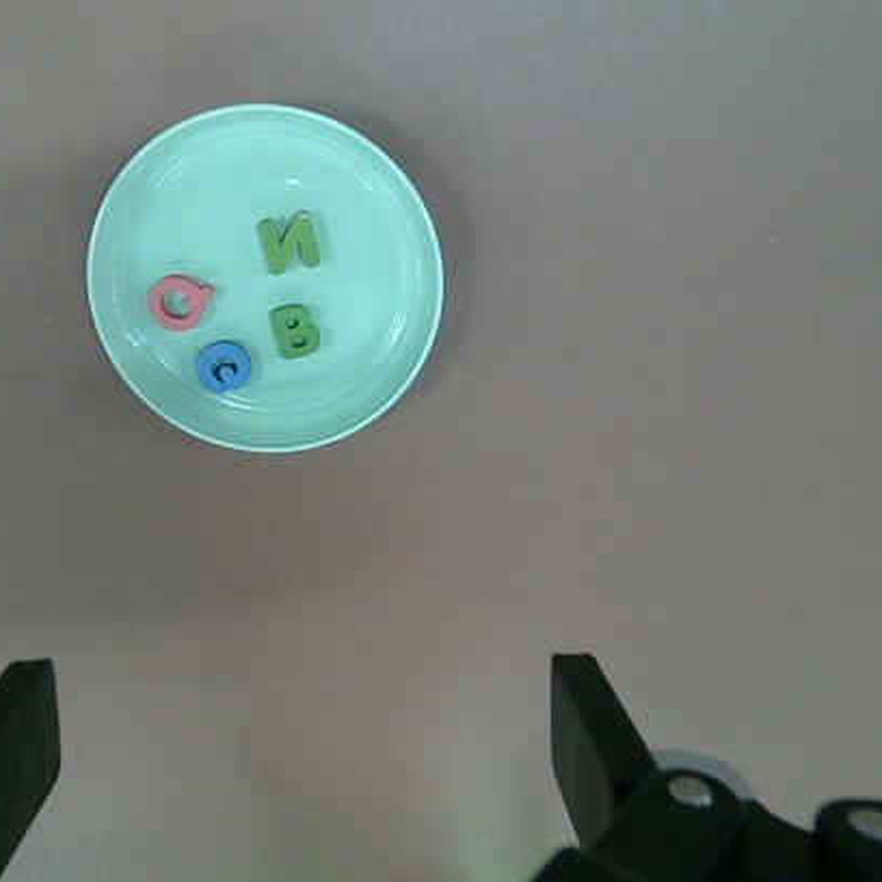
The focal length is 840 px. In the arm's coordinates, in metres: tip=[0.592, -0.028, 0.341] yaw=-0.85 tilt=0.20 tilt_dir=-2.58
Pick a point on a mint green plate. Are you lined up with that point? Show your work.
Mint green plate: at (357, 286)
Spot straight below the gripper: (352, 289)
Offset right in the picture ≈ 0.003 m
Offset up in the picture ≈ 0.002 m
Picture right, in the arm's axes = (cos(yaw), sin(yaw)) = (cos(-0.85), sin(-0.85)) = (0.660, -0.751)
Picture up, in the arm's axes = (-sin(yaw), cos(yaw)) = (0.751, 0.660)
Move = offset right · picture right + offset up · picture up = 0.003 · (0.660, -0.751) + 0.002 · (0.751, 0.660) = (0.003, -0.001) m
Target = tip + move = (0.592, -0.028) + (0.003, -0.001) = (0.595, -0.029) m
Length of the move = √(0.003² + (-0.001)²) = 0.003 m
Lined up (within 0.02 m)? 0.003 < 0.02, so yes
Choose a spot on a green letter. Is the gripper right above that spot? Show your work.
Green letter: at (299, 238)
Spot straight below the gripper: (352, 289)
Offset right in the picture ≈ -0.030 m
Offset up in the picture ≈ 0.030 m
Picture right, in the arm's axes = (cos(yaw), sin(yaw)) = (cos(-0.85), sin(-0.85)) = (0.660, -0.751)
Picture up, in the arm's axes = (-sin(yaw), cos(yaw)) = (0.751, 0.660)
Move = offset right · picture right + offset up · picture up = -0.030 · (0.660, -0.751) + 0.030 · (0.751, 0.660) = (0.003, 0.042) m
Target = tip + move = (0.592, -0.028) + (0.003, 0.042) = (0.595, 0.014) m
Length of the move = √(0.003² + 0.042²) = 0.042 m
Lined up (within 0.02 m)? 0.042 ≥ 0.02, so no
